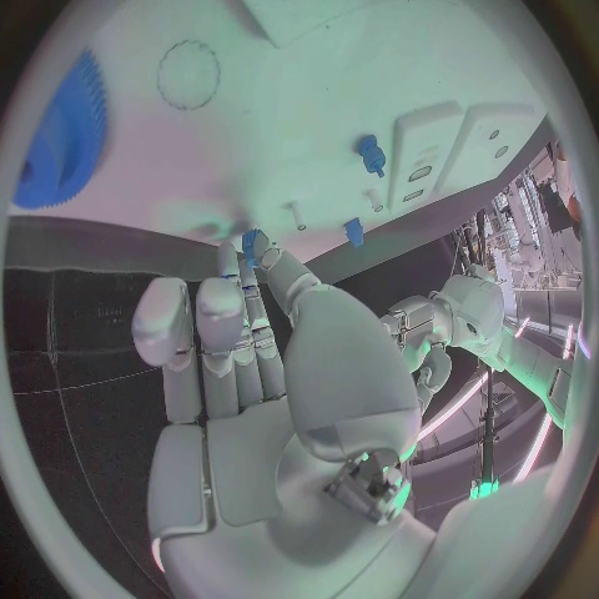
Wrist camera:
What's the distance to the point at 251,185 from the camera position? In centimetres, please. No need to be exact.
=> 11 centimeters.
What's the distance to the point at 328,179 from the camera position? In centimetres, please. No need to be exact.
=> 12 centimeters.
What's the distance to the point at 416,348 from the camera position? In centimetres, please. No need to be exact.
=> 21 centimeters.
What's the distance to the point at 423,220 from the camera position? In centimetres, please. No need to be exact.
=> 25 centimeters.
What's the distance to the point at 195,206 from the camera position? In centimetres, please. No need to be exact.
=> 10 centimeters.
